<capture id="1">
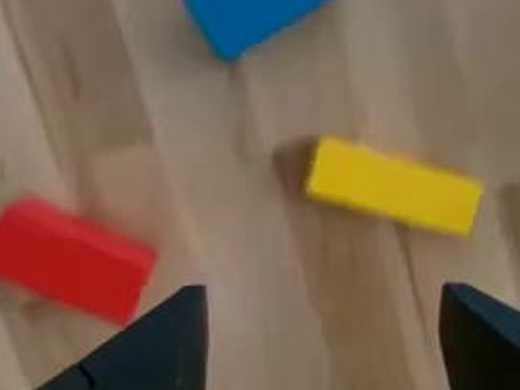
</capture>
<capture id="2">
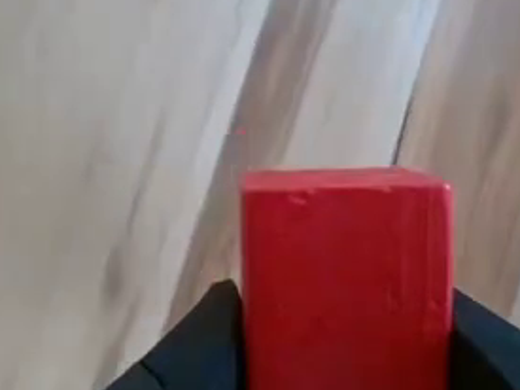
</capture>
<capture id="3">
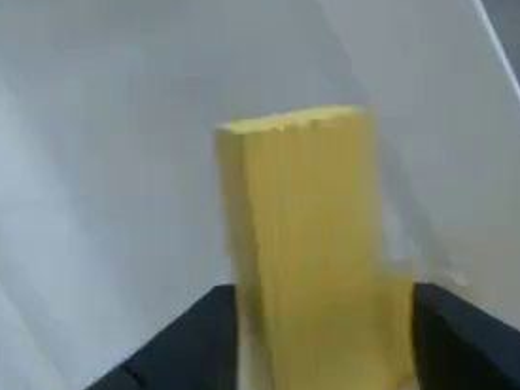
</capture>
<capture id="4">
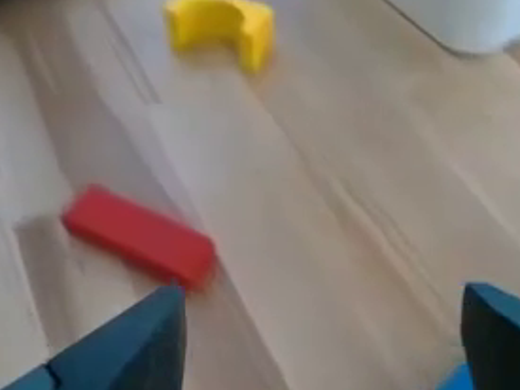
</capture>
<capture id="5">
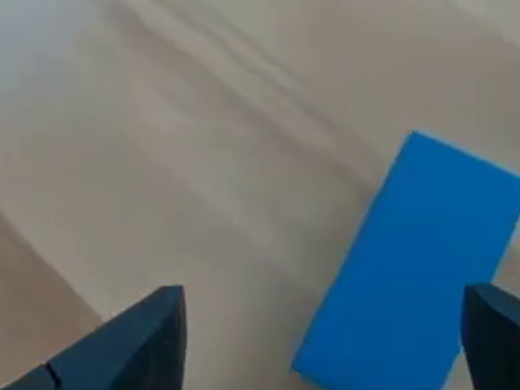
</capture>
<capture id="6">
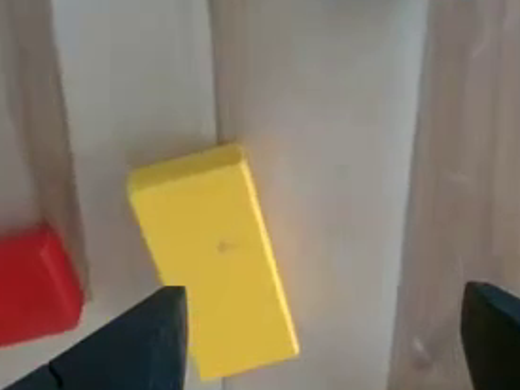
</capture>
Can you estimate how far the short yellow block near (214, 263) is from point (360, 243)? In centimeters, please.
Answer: It comes to 4.3 cm.
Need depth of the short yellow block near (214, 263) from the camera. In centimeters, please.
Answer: It's 15.6 cm away.
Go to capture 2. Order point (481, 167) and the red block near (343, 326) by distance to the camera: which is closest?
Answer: The red block near (343, 326), I think.
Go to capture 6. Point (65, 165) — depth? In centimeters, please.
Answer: 15.5 cm or so.
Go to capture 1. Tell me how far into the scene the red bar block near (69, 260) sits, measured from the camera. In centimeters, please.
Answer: Close to 23.6 cm.
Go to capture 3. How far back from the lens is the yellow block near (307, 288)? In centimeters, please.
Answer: Close to 10.3 cm.
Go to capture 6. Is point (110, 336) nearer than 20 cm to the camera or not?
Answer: yes
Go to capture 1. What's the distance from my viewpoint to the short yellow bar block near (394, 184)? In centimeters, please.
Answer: Its depth is about 25.2 cm.
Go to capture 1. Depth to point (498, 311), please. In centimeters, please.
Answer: Approximately 9.1 cm.
